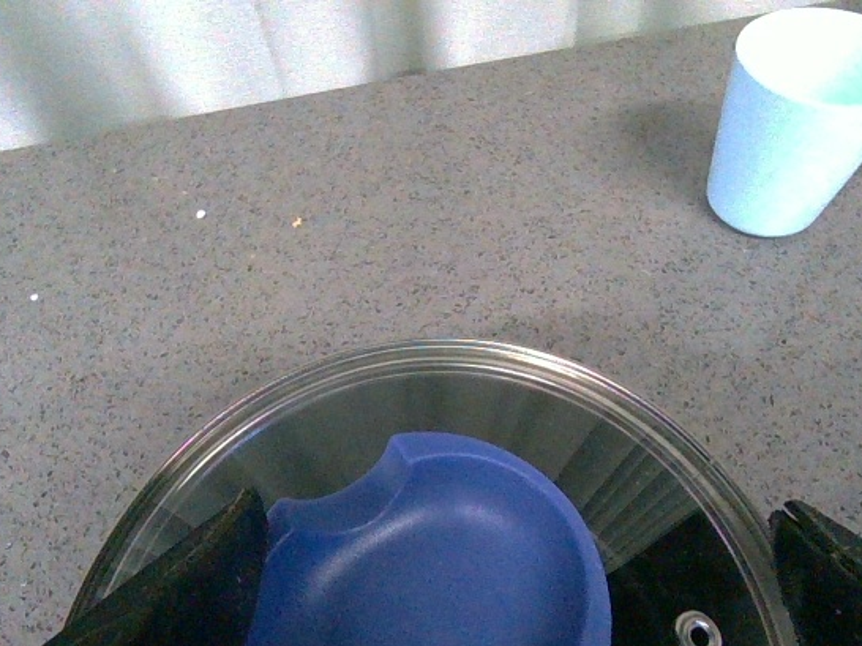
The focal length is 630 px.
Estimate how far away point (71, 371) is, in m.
0.289
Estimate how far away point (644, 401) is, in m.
0.168
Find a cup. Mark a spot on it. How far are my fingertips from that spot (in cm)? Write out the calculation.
Where the fingertips would meet: at (509, 521), depth ≈ 10.2 cm
Cup: at (823, 78), depth ≈ 29.4 cm
Forward = object depth − fingertip depth = 29.4 − 10.2 = 19.2 cm
Right of the fingertips ≈ 16.5 cm
Down from the fingertips ≈ -16.8 cm
Straight-line distance = √(forward² + right² + down²) = √(19.2² + 16.5² + (-16.8)²) = 30.4 cm
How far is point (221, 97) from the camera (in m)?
0.394
